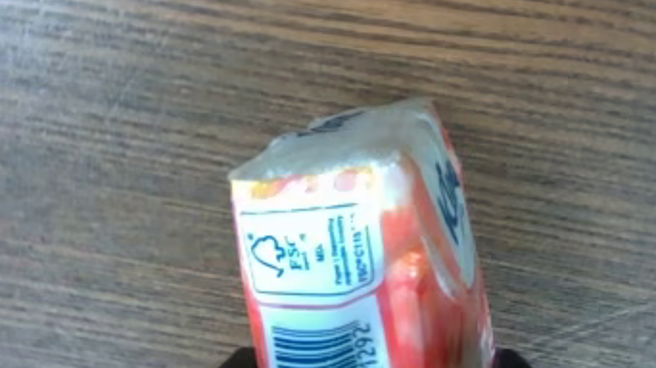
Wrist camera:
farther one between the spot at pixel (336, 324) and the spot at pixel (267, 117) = spot at pixel (267, 117)
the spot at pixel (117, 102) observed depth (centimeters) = 12.8
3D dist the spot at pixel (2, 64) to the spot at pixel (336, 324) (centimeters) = 9.3
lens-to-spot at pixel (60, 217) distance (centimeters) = 13.4
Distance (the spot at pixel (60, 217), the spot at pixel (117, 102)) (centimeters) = 2.7
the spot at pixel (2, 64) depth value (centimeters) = 12.8
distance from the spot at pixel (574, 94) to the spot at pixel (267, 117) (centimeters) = 6.2
